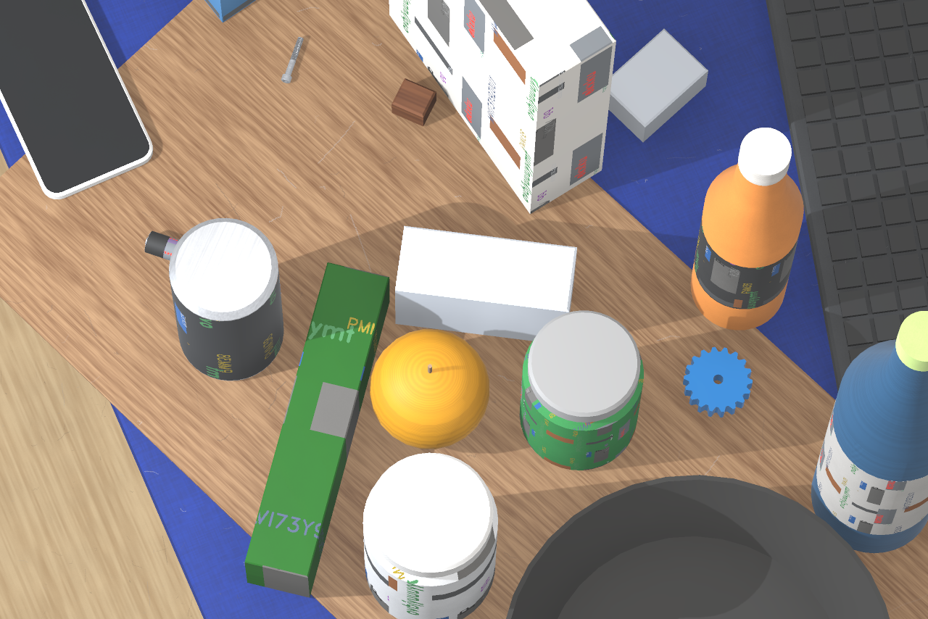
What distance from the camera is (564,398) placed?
102.54 inches

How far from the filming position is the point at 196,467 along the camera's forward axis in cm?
269.9

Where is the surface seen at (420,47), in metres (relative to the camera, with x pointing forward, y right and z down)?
(2.774, -0.028, -0.168)

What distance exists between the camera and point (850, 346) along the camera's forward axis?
2717 millimetres

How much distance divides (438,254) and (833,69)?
295 mm

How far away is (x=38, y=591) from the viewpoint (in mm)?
3533

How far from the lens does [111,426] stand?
3.580 metres

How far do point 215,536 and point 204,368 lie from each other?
10.6 centimetres

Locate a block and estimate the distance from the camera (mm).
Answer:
(414, 102), 2763 mm

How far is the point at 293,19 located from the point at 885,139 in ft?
1.273

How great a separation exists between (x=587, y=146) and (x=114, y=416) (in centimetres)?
96.9

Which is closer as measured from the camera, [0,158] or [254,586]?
[254,586]

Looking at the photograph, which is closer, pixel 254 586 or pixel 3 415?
pixel 254 586

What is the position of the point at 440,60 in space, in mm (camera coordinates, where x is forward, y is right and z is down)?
(2744, -15, -157)

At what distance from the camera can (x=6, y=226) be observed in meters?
2.751

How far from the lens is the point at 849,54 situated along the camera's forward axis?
9.119 ft

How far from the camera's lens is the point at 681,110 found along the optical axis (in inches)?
109.60
